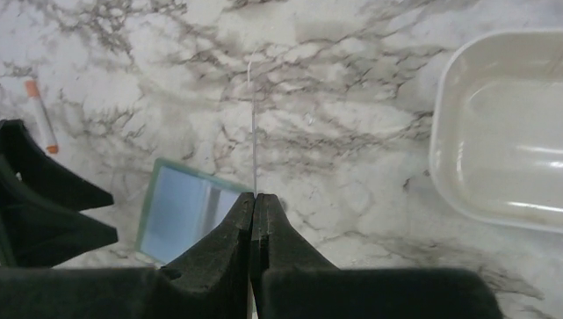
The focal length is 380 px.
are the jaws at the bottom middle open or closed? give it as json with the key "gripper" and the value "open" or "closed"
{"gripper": "closed"}
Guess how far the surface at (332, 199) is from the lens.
318 mm, roughly.
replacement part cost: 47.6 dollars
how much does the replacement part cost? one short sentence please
the replacement part costs 47.6 dollars.
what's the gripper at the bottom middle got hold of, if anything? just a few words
a thin pale card-like thing, edge-on
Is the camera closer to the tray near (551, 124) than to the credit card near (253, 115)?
yes
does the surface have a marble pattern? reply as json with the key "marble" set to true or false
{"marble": true}
